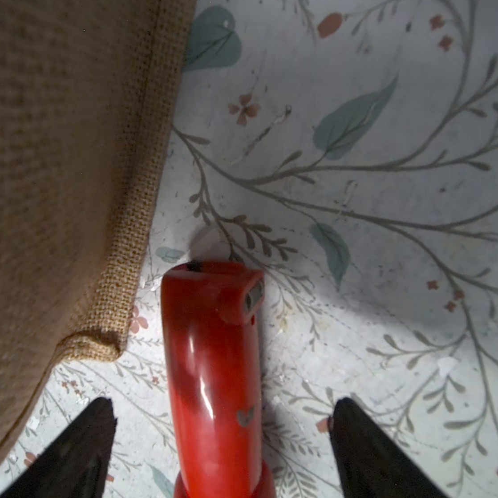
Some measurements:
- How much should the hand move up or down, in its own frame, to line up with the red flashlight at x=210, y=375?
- up: 0.3 inches
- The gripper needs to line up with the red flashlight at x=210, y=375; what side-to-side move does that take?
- left: 0.2 inches
